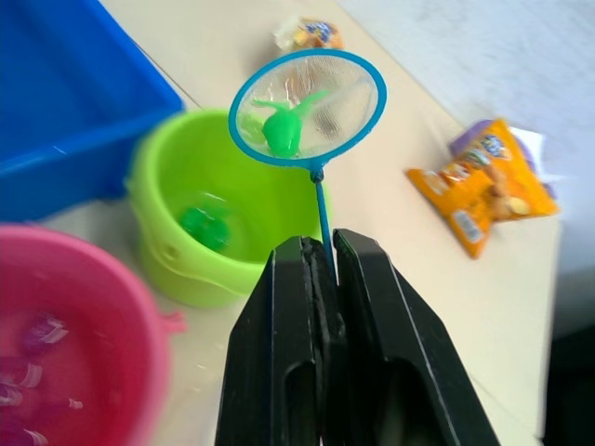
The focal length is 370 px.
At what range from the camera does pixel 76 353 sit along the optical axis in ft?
0.63

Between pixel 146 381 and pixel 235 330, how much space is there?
0.376 ft

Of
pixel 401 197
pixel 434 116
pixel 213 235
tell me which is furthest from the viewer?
pixel 434 116

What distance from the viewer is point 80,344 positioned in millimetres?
193

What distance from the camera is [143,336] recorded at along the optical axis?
0.16 m

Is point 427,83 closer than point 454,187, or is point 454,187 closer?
point 454,187

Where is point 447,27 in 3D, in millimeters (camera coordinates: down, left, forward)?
(-318, -248, 597)

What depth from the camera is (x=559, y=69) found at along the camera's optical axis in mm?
552

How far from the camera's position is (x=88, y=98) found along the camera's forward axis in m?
0.28

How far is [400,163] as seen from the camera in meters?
0.47

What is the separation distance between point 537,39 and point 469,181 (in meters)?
0.29

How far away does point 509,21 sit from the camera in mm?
553

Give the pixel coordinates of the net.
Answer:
[309, 109]

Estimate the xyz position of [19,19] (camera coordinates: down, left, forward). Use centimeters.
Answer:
(-15.8, 21.9, 28.4)

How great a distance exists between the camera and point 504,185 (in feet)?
1.45

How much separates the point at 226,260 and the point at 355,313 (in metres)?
0.12

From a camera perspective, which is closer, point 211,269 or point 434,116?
point 211,269

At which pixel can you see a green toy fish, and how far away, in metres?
(282,129), 0.172 metres

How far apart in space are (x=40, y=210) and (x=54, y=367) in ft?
0.28
